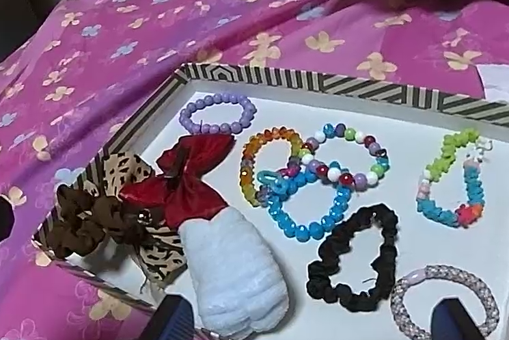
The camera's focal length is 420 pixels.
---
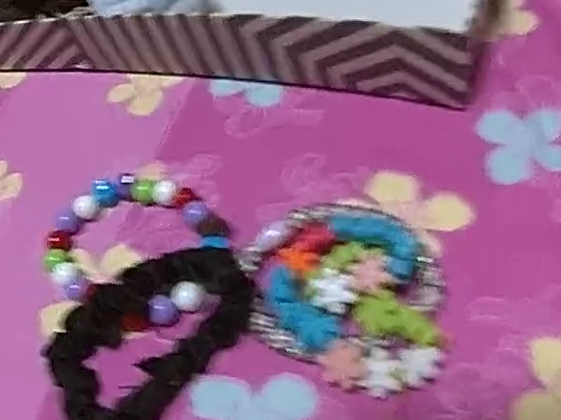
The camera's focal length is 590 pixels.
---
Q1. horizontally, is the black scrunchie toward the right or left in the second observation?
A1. left

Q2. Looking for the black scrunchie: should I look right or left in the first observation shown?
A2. right

